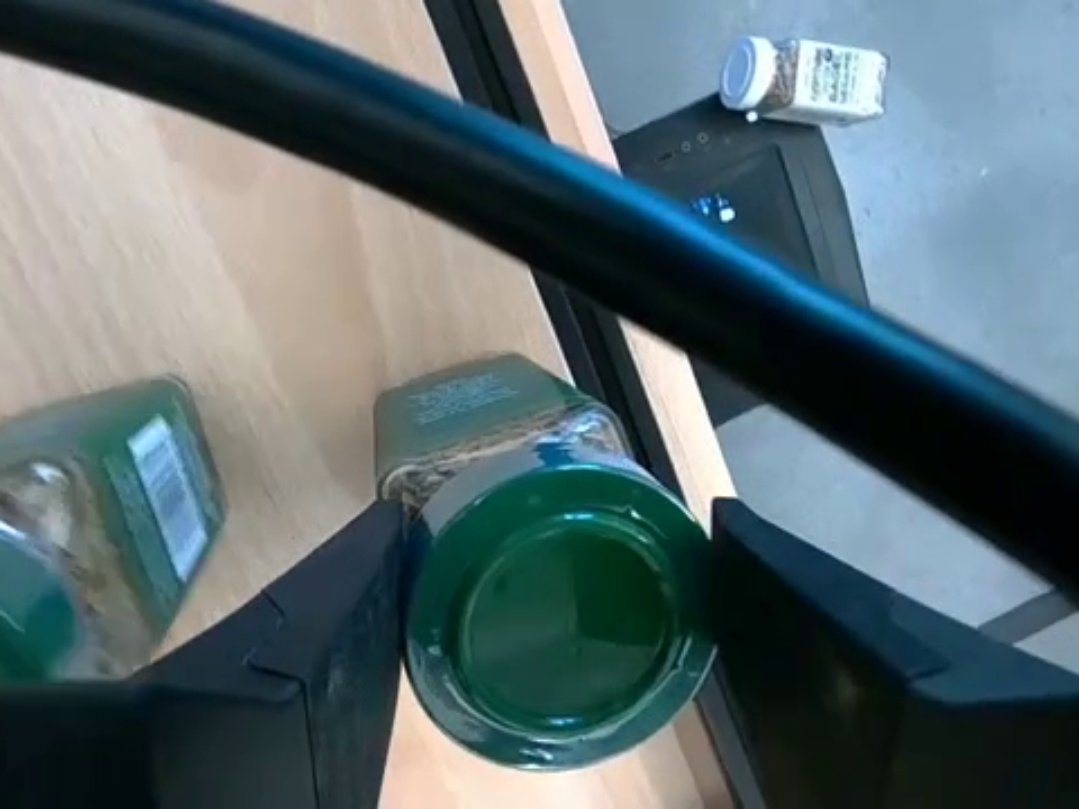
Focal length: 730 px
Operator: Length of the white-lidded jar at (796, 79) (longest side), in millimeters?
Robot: It comes to about 110 mm.
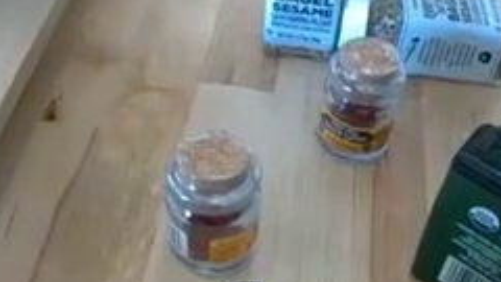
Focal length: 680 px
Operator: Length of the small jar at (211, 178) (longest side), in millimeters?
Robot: It comes to about 64 mm.
